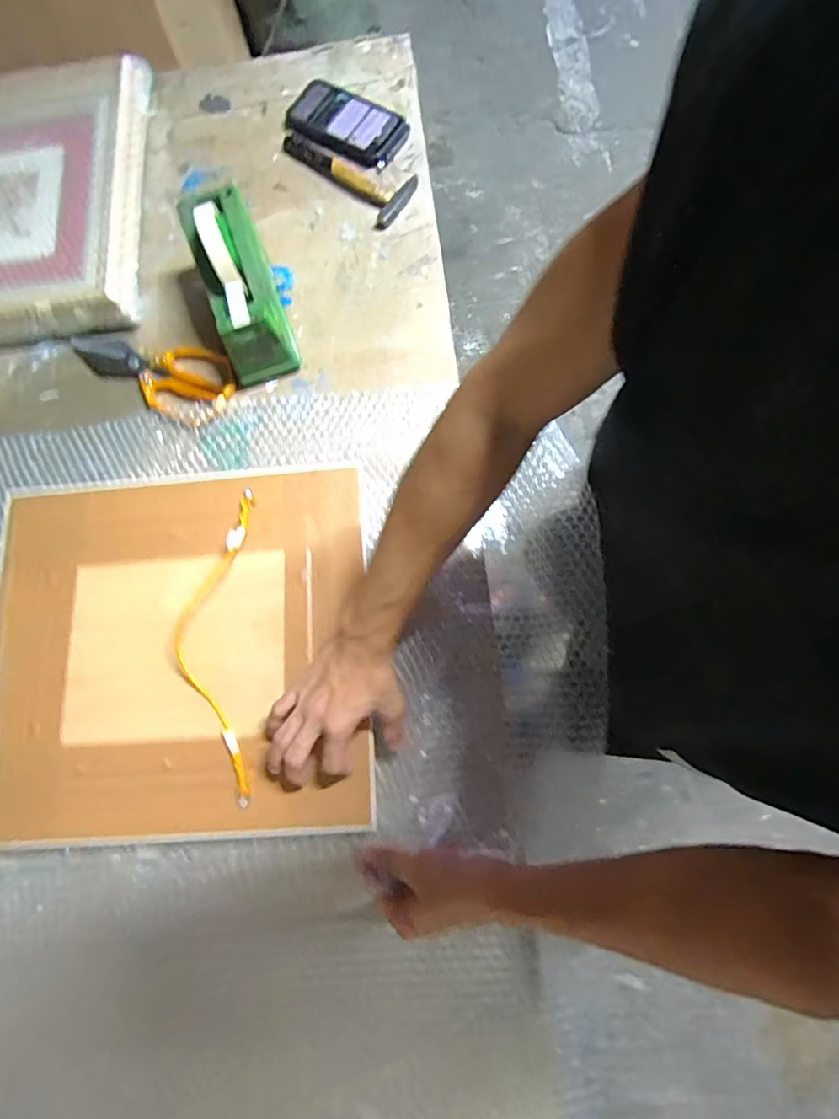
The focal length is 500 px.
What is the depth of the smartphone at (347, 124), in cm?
68.9
